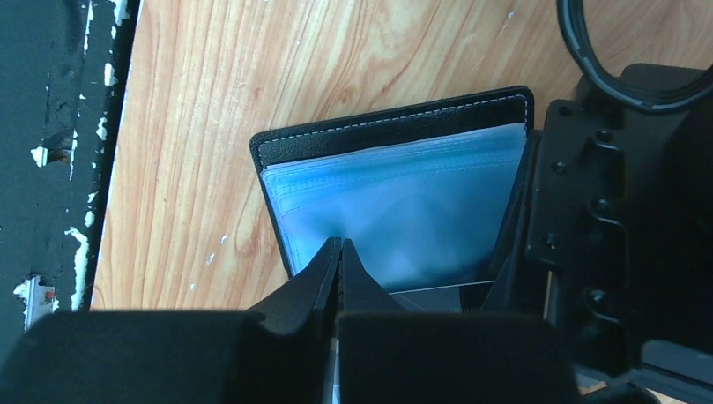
Say whether the point at 446,156 sits closer to the lens than the point at 581,175 does.
Options: No | Yes
No
Say whether the point at 469,195 sits closer to the lens than the point at 560,314 does.
Options: No | Yes
No
For this image, determine the depth of the point at 405,216.
Options: 7.4 cm | 14.7 cm | 28.9 cm
14.7 cm
